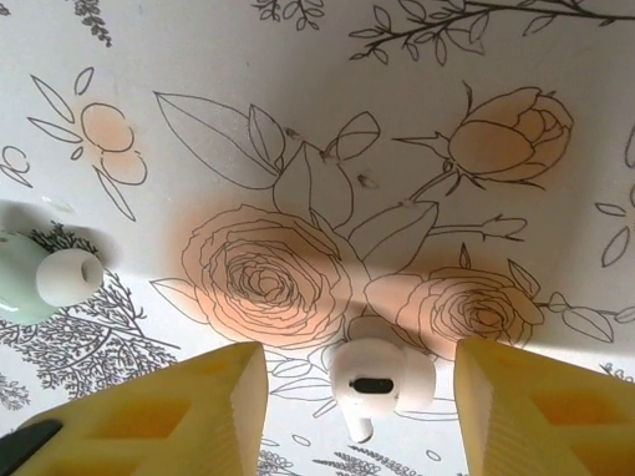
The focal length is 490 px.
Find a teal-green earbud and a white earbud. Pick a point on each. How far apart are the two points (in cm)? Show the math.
Teal-green earbud: at (28, 278), depth ≈ 10.0 cm
White earbud: at (381, 373), depth ≈ 9.4 cm
Difference in the image plane ≈ 7.5 cm
Depth difference = 10.0 − 9.4 = 0.6 cm
Distance = √(difference in the image plane² + depth difference²) = √(7.5² + 0.6²) = 7.5 cm
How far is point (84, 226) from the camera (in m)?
0.10
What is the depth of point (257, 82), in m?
0.08
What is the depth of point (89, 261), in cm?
10.4
